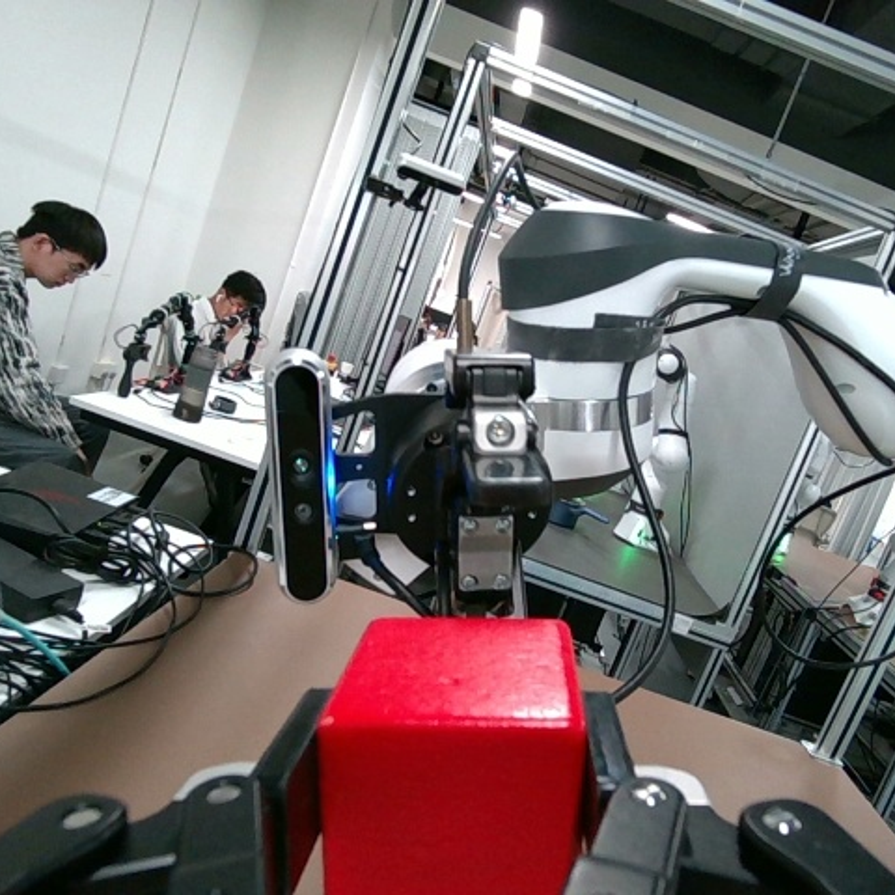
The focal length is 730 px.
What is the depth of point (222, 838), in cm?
10.3
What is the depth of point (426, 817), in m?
0.133
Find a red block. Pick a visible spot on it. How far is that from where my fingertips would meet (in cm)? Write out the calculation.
Where the fingertips would meet: pixel (456, 728), depth ≈ 16.4 cm
Red block: pixel (452, 731), depth ≈ 13.1 cm
Ahead = object depth - fingertip depth = 13.1 - 16.4 = -3.3 cm
Right of the fingertips ≈ 0.1 cm
Down from the fingertips ≈ -1.2 cm
Straight-line distance = √(ahead² + right² + down²) = √((-3.3)² + 0.1² + (-1.2)²) = 3.5 cm
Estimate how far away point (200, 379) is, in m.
2.061
